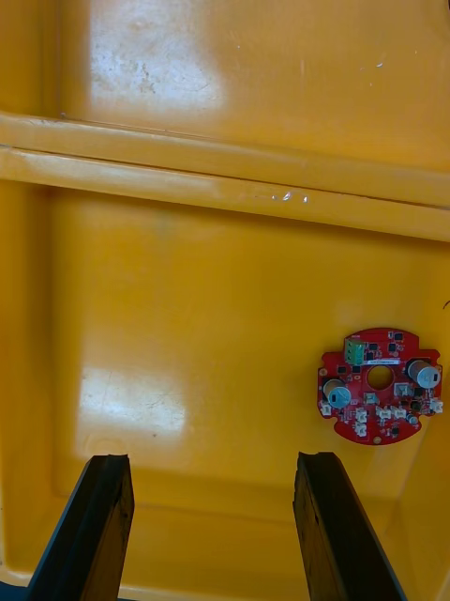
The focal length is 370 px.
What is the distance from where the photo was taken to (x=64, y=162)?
17.8 cm

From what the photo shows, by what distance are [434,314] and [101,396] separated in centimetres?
25.9

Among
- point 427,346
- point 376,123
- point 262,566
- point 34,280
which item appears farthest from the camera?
point 262,566

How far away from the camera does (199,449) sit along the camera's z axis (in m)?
0.30

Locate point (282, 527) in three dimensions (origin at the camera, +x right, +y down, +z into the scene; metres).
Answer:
(0.059, 0.209, 0.324)

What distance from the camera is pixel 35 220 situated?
236 millimetres

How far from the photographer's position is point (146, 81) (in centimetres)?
22.3

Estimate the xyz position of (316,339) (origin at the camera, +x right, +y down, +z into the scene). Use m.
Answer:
(0.074, 0.035, 0.270)

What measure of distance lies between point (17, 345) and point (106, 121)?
15.6cm

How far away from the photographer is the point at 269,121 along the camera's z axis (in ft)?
0.75

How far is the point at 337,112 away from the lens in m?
0.22

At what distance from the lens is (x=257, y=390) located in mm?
285

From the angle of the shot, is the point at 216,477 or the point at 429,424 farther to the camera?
the point at 216,477

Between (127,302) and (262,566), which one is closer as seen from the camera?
(127,302)

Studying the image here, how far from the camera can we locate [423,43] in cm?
21.1

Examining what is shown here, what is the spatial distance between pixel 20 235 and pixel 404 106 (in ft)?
0.81

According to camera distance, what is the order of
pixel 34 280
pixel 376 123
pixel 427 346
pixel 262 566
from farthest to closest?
pixel 262 566 → pixel 427 346 → pixel 34 280 → pixel 376 123

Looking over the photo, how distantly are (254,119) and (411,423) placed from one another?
0.790ft

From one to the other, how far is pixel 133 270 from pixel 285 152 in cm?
13.5

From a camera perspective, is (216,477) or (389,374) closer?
(389,374)

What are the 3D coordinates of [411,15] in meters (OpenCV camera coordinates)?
(0.111, -0.157, 0.208)

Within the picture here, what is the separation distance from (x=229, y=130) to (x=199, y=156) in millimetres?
68

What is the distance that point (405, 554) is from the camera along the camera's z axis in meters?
0.30
